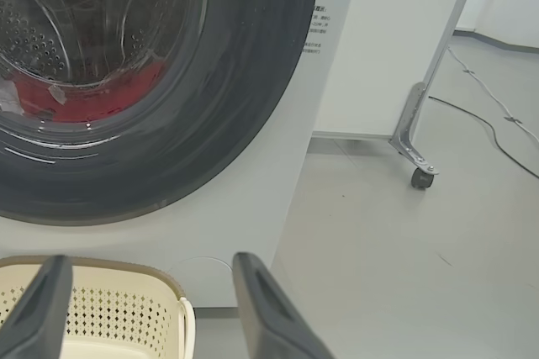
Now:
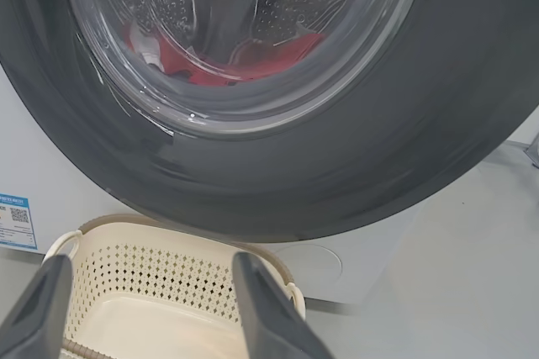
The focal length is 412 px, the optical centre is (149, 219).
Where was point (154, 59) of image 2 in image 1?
[10, 105]
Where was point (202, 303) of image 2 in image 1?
[106, 332]
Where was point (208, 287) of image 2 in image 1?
[112, 315]
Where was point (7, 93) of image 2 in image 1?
out of view
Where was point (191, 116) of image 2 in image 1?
[54, 153]
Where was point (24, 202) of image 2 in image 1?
out of view
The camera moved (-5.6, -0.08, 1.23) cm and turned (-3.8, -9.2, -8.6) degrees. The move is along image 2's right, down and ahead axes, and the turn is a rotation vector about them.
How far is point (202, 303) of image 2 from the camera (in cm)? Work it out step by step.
Match in image 1: (106, 332)
Lens distortion: small
Without the rotation = (106, 332) rotated by (3.8, 9.2, 8.6) degrees = (158, 300)
Disparity in x = 158 − 202 = -44 px
Pixels from centre = 158 − 149 = 9 px
Depth = (focal length × move right − pixels from centre × move ahead) / disparity = (412 × (-5.6) − 9 × 1.23) / (-44) = (-2307.2 − 11.07) / (-44) = -2318.27 / (-44) = 52.7 cm
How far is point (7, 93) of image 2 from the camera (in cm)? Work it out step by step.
Match in image 1: out of view, so can't triangulate
Estimated depth ≈ 42.7 cm
